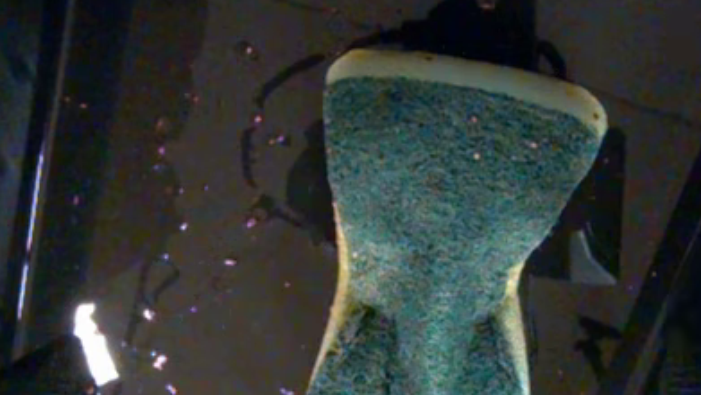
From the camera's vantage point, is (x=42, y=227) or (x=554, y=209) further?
(x=42, y=227)

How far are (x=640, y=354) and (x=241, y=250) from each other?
0.348ft

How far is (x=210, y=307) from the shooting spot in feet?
0.544

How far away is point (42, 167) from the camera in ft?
0.536

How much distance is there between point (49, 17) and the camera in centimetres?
14.8

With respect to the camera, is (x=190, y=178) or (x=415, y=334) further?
(x=190, y=178)

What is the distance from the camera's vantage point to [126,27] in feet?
0.490

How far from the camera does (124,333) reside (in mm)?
174

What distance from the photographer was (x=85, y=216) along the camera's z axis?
0.545 ft

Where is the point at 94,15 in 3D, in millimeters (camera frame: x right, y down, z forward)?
(-66, -47, 150)

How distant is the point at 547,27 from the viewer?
0.129 meters

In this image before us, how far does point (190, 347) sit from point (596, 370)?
11.0 cm

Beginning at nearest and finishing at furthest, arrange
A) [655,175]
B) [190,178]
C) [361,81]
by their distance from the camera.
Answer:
[361,81] < [655,175] < [190,178]

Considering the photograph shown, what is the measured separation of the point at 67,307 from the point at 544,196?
0.139 m

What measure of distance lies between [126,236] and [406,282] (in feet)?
0.279

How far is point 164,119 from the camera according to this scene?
0.505 ft

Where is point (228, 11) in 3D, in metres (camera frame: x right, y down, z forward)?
(-0.030, -0.046, 0.143)
